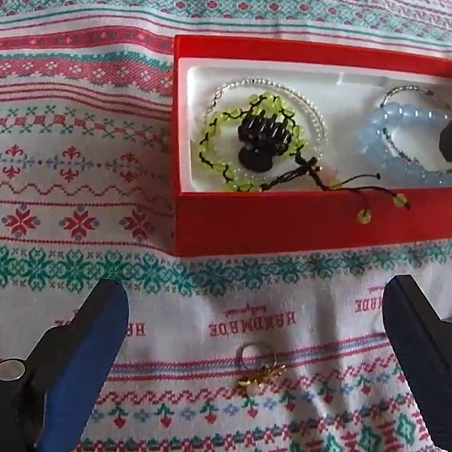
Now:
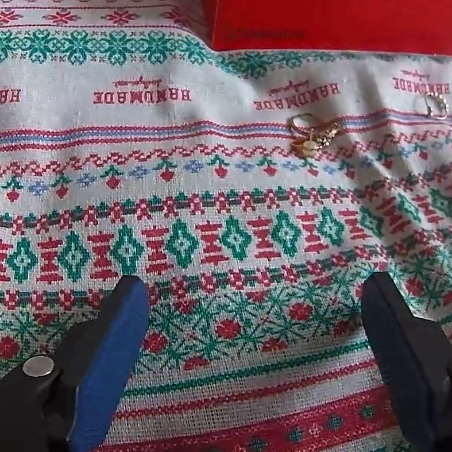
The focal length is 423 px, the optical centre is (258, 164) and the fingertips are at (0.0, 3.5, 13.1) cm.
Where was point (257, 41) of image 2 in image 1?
[220, 250]
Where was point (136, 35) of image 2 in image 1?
[93, 257]
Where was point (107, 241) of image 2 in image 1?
out of view
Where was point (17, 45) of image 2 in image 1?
out of view
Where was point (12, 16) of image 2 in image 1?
out of view
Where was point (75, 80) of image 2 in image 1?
[36, 308]
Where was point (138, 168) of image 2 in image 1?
[95, 411]
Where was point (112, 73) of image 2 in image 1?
[71, 301]
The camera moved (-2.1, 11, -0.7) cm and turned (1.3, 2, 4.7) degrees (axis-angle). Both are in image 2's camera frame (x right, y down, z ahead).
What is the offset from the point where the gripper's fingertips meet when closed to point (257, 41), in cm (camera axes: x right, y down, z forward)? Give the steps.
In image 1: (220, 250)
Lens distortion: small
Corrected for the turn = (220, 250) rotated by (-1.3, -2, -4.7) degrees = (212, 264)
Parallax in y = 264 − 41 = 223 px
Pixels from centre = 264 − 164 = 100 px
Depth = (focal length × move down − pixels from centre × move ahead) ÷ parallax = (423 × 11 − 100 × (-0.7)) ÷ 223 = (4653 − (-70)) ÷ 223 = 4723 ÷ 223 = 21.2 cm
Right of the camera ≈ -0.1 cm
Down from the camera ≈ -6.4 cm
From the fingertips = (right, down, depth) − fingertips = (-0.1, -6.4, 21.2) − (0.0, 3.5, 13.1) = (-0.1, -9.9, 8.1) cm
Between the fingers? no
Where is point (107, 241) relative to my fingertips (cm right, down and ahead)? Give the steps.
In image 1: out of view, so can't triangulate
Estimated depth ≈ 13.0 cm
Right of the camera ≈ -5.0 cm
Down from the camera ≈ 2.5 cm
From the fingertips = (right, down, depth) − fingertips = (-5.0, 2.5, 13.0) − (0.0, 3.5, 13.1) = (-5.0, -1.0, -0.1) cm
Between the fingers? maybe
